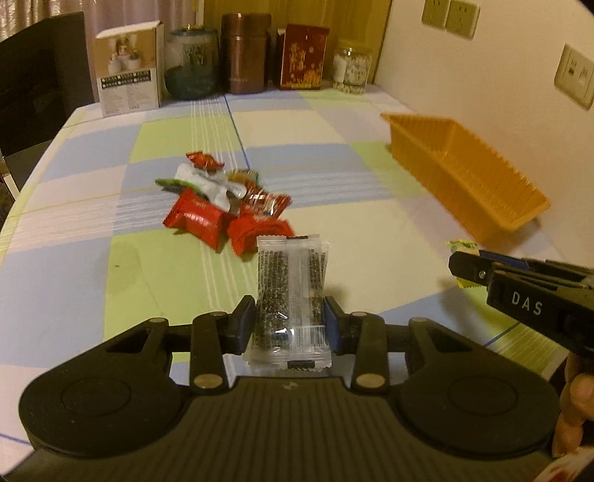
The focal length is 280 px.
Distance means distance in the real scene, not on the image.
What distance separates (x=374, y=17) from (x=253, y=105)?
1.541 feet

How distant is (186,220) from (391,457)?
0.266 meters

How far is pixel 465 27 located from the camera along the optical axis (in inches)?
14.96

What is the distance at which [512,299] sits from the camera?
0.108 m

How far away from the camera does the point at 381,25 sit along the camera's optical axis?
0.600m

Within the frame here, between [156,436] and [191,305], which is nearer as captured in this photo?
[156,436]

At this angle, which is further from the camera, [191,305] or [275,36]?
[275,36]

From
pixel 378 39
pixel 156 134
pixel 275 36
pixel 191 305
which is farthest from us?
pixel 378 39

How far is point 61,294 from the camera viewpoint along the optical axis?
0.202m

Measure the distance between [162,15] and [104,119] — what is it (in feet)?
3.245

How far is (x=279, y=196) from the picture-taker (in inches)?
12.60

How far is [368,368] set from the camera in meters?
0.066

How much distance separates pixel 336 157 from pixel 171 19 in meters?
1.278

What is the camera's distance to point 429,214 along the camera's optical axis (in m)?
0.340

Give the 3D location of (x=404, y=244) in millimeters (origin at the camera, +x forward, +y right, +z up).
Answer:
(297, 132, -12)

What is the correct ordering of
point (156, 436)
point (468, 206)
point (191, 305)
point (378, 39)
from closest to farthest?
1. point (156, 436)
2. point (191, 305)
3. point (468, 206)
4. point (378, 39)

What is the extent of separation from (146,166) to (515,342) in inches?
20.52

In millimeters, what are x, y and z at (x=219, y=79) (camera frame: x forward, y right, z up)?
(552, -157, 355)

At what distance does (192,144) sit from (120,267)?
24.1cm

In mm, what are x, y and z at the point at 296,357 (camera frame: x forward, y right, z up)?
(133, 4, -63)

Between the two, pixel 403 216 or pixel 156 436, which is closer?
pixel 156 436

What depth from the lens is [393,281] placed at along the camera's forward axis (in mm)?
261

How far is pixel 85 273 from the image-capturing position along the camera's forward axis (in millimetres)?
226
